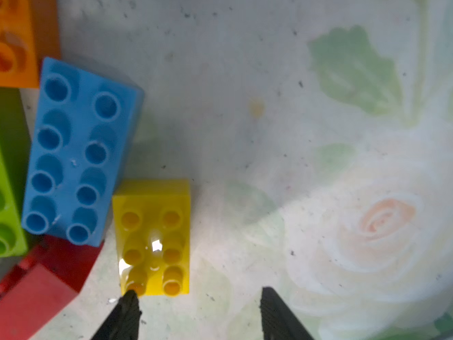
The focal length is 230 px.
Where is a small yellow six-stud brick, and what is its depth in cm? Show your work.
Pixel: (152, 239)
Endpoints: (116, 238), (189, 238)
Size in pixels = 189 − 116 = 73 px
True size ≈ 3.2 cm
Depth = focal length × true size / size in pixels = 230 × 3.2 / 73 = 10.1 cm
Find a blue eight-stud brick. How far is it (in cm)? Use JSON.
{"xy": [79, 153], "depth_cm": 8.9}
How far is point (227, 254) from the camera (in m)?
0.13
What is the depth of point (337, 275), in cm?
13.7
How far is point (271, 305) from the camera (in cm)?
8.3
